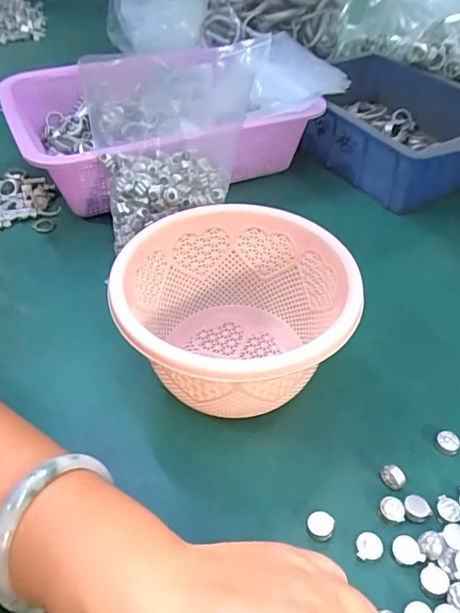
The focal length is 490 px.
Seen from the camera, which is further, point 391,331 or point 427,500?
point 391,331

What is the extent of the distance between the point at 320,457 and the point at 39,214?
0.350m

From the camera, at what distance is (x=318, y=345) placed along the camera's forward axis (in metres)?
0.256

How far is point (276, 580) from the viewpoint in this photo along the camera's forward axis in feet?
0.649

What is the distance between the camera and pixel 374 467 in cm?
30.2

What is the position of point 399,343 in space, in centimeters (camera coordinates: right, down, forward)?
(12.9, 2.8, 37.1)

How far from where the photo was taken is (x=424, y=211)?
0.503 meters

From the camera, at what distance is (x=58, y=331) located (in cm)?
37.7

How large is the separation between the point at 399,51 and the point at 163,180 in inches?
17.07

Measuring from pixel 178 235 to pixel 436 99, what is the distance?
438 mm

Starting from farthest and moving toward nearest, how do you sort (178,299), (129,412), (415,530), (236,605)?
(178,299)
(129,412)
(415,530)
(236,605)

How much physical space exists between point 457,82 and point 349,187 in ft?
0.654

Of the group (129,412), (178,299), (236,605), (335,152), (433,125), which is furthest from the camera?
(433,125)

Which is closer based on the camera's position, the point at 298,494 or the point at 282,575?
the point at 282,575

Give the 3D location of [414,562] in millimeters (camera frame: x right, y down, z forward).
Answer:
(97, 135, 258)

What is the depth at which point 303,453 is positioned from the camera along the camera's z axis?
0.308m

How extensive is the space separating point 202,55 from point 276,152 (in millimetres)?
209

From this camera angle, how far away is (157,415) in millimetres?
327

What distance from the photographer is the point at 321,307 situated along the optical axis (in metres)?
0.341

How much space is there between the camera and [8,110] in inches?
18.29

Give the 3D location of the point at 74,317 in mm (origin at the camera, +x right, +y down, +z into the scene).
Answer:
(-121, 9, 383)

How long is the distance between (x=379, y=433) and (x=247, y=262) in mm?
153

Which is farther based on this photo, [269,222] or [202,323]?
[202,323]
